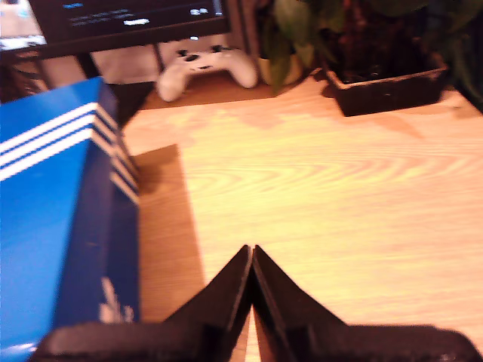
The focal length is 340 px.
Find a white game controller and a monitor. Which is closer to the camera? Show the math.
White game controller: pixel (222, 58), depth ≈ 53.8 cm
Monitor: pixel (39, 29), depth ≈ 43.9 cm
Comparison: 43.9 < 53.8
Answer: monitor
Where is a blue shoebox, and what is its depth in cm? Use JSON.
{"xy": [69, 200], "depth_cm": 19.1}
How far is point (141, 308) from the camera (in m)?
0.261
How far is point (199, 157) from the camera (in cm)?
41.0
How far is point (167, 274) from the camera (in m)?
0.284
